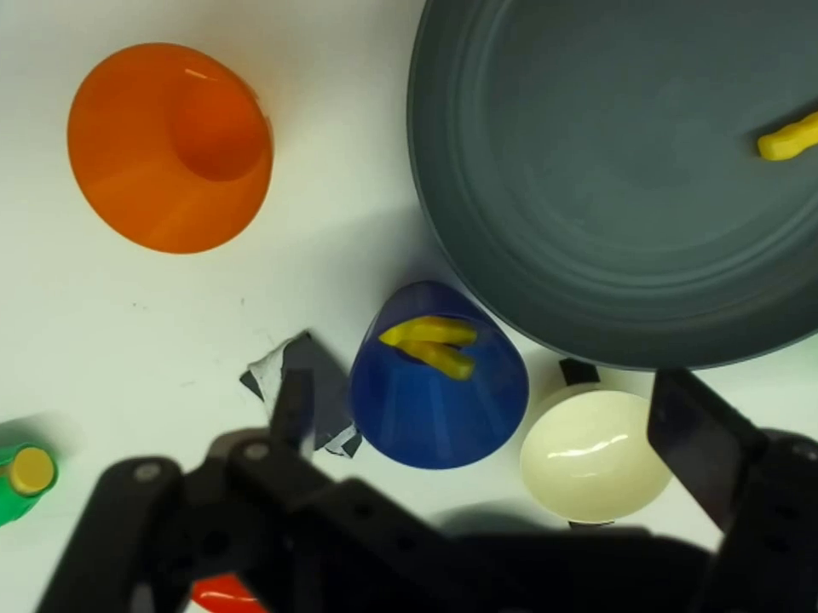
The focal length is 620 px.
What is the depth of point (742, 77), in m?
0.288
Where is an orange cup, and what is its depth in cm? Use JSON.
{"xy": [151, 180], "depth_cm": 28.8}
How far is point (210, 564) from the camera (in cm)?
11.5
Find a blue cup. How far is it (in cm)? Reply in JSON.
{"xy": [440, 417], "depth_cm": 30.6}
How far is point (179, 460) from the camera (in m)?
0.383
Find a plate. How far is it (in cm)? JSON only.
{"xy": [619, 187], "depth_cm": 30.9}
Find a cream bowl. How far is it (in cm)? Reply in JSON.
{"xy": [594, 461], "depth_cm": 35.4}
